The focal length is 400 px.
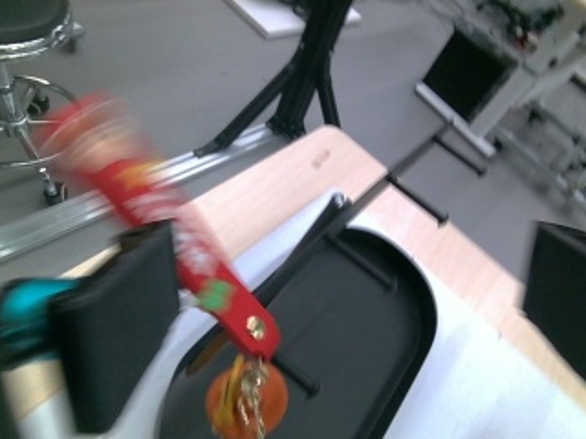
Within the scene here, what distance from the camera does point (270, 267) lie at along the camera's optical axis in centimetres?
39.5

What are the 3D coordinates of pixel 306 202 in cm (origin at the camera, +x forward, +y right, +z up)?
(48.3, 1.7, 2.1)

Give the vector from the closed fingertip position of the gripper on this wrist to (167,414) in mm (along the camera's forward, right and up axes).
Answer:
(171, -103, -131)

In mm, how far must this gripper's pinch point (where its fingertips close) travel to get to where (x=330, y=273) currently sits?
300

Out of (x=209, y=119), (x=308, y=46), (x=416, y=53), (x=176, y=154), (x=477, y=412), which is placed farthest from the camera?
(x=416, y=53)

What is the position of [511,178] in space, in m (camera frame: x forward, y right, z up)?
(1.781, 1.011, 0.190)

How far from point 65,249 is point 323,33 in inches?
35.05

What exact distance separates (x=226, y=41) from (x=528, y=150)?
1.466 m

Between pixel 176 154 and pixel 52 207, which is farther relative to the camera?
pixel 176 154

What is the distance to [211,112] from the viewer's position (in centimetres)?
143.9

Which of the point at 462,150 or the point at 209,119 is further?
the point at 462,150

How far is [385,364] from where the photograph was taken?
14.50 inches

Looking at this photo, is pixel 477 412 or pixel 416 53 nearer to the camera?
pixel 477 412

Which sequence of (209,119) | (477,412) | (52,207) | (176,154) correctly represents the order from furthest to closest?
(209,119) > (176,154) > (52,207) > (477,412)

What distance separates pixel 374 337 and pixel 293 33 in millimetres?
1848

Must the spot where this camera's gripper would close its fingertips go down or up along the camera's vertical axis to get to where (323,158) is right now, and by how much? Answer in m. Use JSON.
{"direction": "up", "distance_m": 0.091}

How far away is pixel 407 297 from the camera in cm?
41.9

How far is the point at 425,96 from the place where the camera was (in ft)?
6.409

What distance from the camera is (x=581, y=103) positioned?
8.338ft

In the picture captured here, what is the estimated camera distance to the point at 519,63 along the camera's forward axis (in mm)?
1719

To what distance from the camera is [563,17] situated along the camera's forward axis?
1.401 m

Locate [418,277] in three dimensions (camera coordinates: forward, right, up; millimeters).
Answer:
(408, 131, -60)

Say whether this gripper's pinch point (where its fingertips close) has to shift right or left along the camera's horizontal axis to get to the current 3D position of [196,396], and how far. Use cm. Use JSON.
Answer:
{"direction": "left", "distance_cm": 8.8}

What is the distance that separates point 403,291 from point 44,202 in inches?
38.89

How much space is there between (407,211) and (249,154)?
0.916 metres

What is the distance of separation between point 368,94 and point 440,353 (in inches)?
63.92

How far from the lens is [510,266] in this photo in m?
1.429
